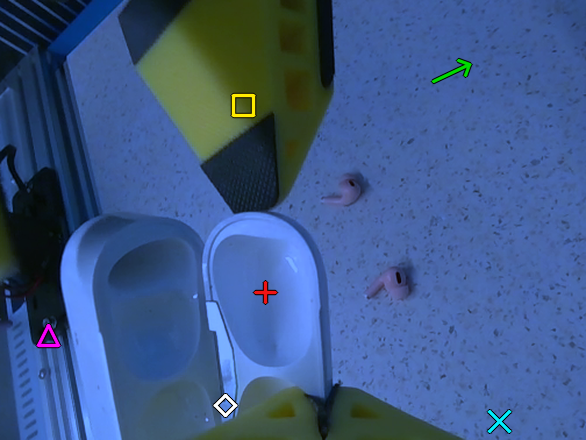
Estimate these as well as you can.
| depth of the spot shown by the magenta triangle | 0.459 m |
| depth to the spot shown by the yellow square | 0.109 m |
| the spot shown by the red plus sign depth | 0.092 m |
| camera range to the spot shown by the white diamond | 0.104 m |
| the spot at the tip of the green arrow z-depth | 0.322 m |
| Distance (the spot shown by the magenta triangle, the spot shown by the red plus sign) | 0.448 m |
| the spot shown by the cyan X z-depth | 0.250 m |
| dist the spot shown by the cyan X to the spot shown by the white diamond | 0.212 m |
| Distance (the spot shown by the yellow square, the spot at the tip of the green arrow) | 0.267 m |
